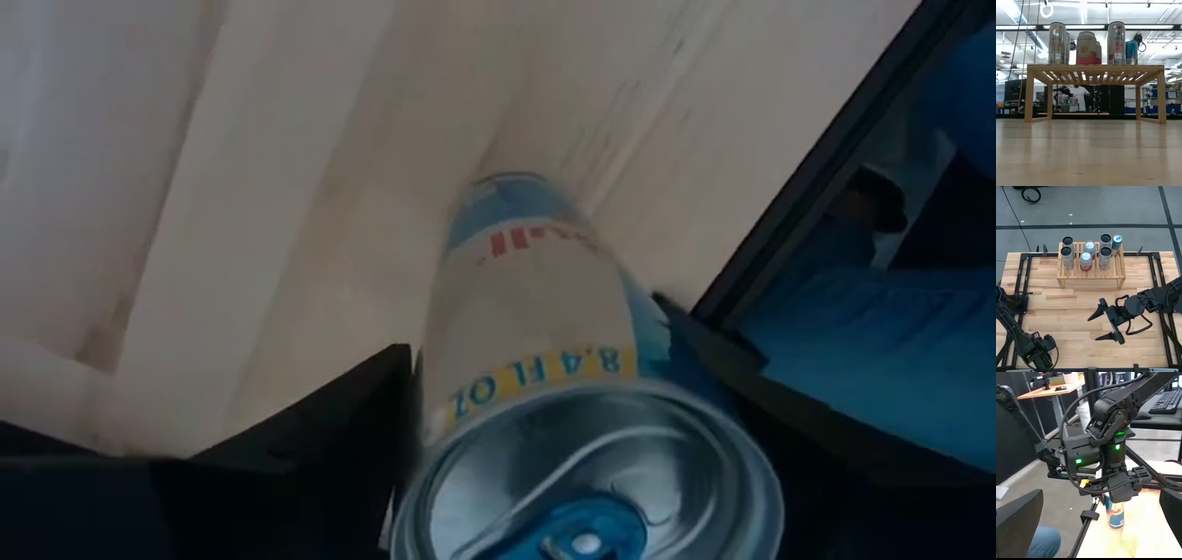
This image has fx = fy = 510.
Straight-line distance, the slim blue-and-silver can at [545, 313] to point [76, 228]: 18.6 centimeters.
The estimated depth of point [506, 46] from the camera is 16.4 centimeters.
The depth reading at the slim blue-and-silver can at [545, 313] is 8.1 centimeters.
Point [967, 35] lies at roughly 17.0 centimeters from the camera.
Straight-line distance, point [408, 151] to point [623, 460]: 13.3 centimeters.
